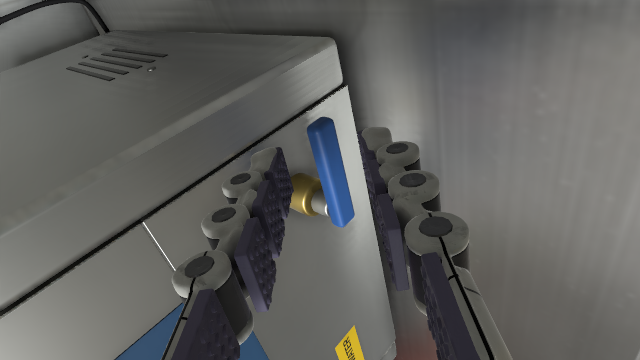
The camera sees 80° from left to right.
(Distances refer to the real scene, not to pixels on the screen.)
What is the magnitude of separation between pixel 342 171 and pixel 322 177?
0.011 metres

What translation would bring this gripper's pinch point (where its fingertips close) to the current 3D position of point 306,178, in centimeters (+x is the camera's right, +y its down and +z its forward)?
(-0.9, -0.2, 6.5)

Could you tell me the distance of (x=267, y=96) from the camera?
0.633 ft

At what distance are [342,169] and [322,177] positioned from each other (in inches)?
0.42

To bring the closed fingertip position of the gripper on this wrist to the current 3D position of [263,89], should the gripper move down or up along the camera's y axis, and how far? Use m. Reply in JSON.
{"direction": "up", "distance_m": 0.046}

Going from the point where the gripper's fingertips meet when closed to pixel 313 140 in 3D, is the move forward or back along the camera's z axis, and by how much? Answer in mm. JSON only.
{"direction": "forward", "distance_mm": 24}

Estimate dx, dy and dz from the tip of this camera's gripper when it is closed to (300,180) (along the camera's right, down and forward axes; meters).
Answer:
(-0.013, -0.001, 0.064)

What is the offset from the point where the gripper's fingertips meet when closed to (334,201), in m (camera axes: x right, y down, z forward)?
(0.006, 0.010, 0.043)

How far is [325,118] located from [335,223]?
0.059 meters

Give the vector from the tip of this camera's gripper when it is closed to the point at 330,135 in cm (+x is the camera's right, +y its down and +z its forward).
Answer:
(0.3, -2.1, 2.5)

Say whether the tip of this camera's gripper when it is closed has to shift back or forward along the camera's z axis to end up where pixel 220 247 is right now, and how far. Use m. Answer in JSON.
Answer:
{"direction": "back", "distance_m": 0.042}

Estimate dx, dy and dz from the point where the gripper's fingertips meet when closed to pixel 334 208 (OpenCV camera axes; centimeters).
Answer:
(0.6, 1.4, 4.6)

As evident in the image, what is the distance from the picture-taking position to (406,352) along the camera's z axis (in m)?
0.421

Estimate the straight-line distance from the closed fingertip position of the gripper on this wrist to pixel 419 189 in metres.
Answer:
0.050

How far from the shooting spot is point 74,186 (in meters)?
0.142

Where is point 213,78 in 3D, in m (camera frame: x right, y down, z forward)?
(-0.057, -0.054, 0.203)

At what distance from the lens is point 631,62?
0.464ft

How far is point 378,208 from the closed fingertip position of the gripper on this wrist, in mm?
45

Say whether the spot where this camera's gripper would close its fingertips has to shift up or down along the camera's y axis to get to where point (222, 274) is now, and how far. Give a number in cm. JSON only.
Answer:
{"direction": "down", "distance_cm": 2.2}

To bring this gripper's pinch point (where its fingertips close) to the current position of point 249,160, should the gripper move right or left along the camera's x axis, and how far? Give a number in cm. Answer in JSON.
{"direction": "left", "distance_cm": 3.8}
